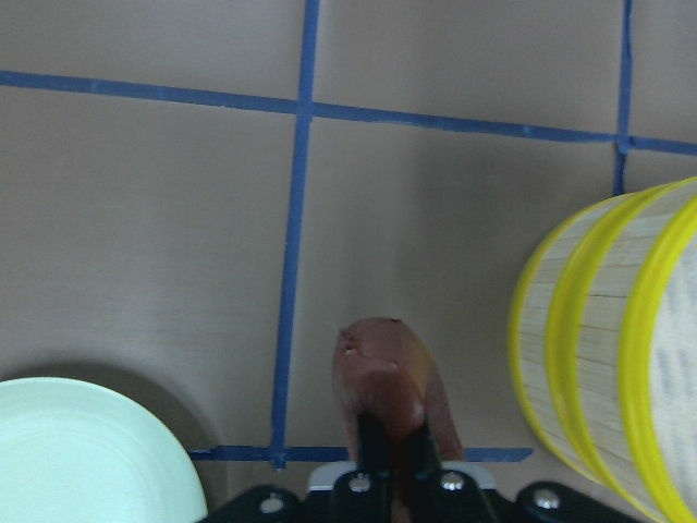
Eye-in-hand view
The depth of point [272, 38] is 35.9 cm.
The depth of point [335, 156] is 36.2 cm.
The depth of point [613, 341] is 25.3 cm.
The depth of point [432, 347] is 36.6 cm.
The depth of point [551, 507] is 10.3 cm.
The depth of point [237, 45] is 35.5 cm.
